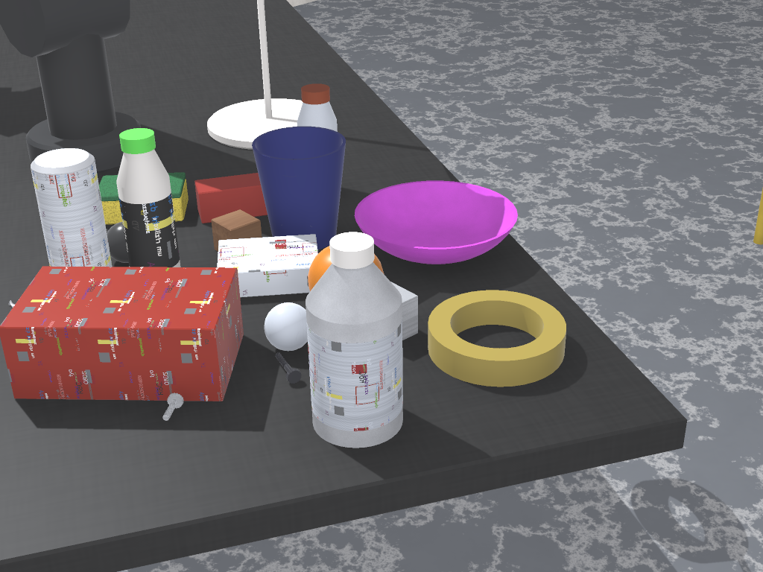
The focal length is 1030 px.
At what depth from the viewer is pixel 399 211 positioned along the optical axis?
1051 millimetres

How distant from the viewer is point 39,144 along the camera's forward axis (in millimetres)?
1184

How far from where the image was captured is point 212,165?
1210mm

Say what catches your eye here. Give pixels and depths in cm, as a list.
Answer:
- block (229,196): 106.3 cm

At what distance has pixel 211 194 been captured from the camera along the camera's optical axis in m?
1.06

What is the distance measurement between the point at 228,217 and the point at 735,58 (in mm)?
3352

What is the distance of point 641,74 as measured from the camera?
3.74 m

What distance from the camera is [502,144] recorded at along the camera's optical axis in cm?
314.6

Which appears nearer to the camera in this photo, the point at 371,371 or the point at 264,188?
the point at 371,371

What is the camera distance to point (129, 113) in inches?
54.23

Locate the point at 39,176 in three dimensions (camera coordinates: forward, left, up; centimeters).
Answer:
(85.9, 28.6, 9.1)

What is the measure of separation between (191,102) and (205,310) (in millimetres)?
702

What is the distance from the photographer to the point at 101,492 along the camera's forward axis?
27.44 inches

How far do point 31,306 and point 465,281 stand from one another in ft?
1.26

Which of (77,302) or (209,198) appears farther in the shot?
(209,198)

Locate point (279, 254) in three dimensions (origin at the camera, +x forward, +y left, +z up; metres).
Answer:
(0.947, 0.094, 0.029)

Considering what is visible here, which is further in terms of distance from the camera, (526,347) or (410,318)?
(410,318)

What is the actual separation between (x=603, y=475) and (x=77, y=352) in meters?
1.20
